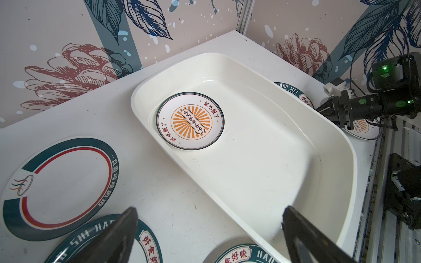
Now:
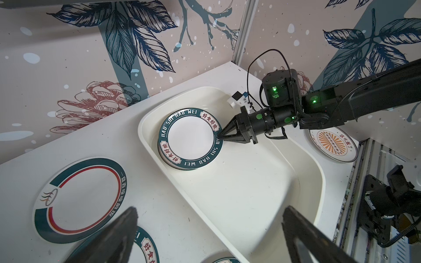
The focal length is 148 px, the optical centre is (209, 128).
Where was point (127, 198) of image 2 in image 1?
[120, 184]
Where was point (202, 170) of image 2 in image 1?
[210, 150]
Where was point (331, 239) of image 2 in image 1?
[357, 224]
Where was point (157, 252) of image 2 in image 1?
[159, 246]
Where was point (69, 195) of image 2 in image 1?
[48, 182]
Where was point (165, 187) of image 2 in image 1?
[165, 171]
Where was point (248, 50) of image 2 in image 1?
[255, 16]
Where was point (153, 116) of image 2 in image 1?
[149, 88]
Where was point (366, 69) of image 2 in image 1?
[400, 30]
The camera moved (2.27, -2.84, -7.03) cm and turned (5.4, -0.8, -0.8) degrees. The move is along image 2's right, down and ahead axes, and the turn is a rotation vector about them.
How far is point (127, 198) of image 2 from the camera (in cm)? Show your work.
In image 1: (120, 184)
Lens distortion: small
With the camera's turn undone = (120, 184) rotated by (-5.4, 0.8, 0.8) degrees = (118, 199)
Disparity in x = 118 - 127 = -9 px, too small to triangulate
Depth ~ 36.5 cm
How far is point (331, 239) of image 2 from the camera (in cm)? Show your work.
In image 1: (357, 224)
Lens distortion: small, but non-square pixels can throw off triangulation
Depth ~ 37.8 cm
